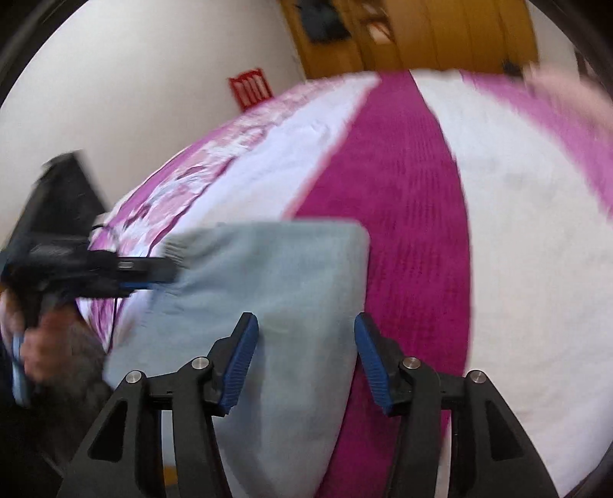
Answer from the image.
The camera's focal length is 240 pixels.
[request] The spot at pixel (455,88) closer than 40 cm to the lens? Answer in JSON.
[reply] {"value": false}
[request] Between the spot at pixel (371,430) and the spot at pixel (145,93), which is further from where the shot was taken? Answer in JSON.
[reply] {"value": "spot at pixel (145,93)"}
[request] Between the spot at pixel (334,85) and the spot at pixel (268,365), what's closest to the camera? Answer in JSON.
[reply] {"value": "spot at pixel (268,365)"}
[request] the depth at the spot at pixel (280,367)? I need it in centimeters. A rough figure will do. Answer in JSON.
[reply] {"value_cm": 12}
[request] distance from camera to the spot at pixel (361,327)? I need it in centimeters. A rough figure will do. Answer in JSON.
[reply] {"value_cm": 11}
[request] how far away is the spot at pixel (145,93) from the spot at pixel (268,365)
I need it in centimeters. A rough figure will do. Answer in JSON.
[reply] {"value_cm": 181}
